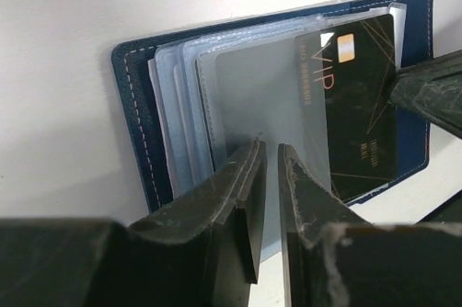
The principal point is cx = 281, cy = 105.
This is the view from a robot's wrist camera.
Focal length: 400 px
Query: Using the camera's axis convention (x forward, y left, z up), give the vector in centimeters that goes from the gripper's fingertips to the dark grey VIP card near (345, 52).
Result: (2.0, -3.2, 3.9)
